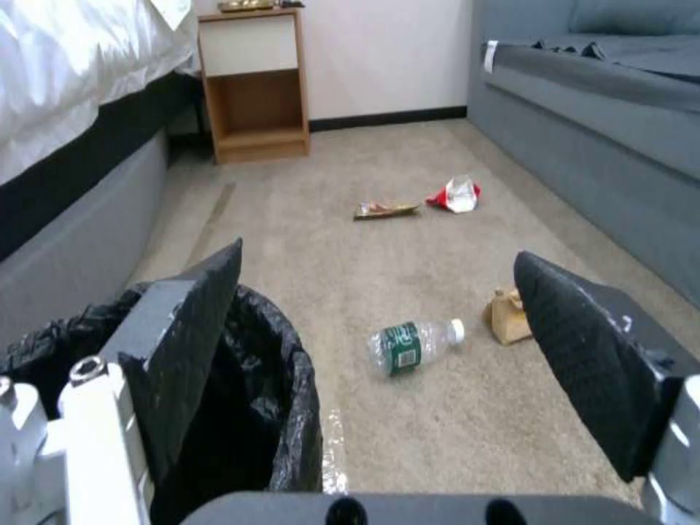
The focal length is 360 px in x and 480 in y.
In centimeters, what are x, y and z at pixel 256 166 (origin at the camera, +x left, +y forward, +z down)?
(39.6, 151.3, -30.6)

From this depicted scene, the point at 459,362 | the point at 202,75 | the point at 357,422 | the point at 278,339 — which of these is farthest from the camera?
the point at 202,75

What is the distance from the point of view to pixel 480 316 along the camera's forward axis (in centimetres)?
72.8

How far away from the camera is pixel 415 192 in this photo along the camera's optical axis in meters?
1.213

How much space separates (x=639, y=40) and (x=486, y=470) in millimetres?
1092

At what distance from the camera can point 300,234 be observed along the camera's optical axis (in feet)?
3.399

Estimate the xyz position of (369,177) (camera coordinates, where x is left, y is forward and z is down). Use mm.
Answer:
(-76, 1341, -240)

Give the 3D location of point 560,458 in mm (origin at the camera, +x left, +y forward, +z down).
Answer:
(-298, 496, 208)

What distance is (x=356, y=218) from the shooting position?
43.17 inches

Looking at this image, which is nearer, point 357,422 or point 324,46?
point 357,422

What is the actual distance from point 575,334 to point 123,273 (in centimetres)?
99.7

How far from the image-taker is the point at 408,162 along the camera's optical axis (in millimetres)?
1438

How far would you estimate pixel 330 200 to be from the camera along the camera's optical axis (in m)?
1.201

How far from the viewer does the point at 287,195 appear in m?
1.253

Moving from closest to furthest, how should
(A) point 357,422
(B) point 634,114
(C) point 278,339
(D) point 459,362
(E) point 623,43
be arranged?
(C) point 278,339
(A) point 357,422
(D) point 459,362
(B) point 634,114
(E) point 623,43

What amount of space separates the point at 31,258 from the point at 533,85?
1.362 meters

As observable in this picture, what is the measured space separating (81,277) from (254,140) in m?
0.951

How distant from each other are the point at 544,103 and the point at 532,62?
12.9cm

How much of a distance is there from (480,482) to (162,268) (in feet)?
2.763

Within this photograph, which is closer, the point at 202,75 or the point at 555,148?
the point at 555,148

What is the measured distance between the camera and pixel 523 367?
2.038ft

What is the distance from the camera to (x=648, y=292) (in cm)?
75.6

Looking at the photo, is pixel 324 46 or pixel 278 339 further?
pixel 324 46
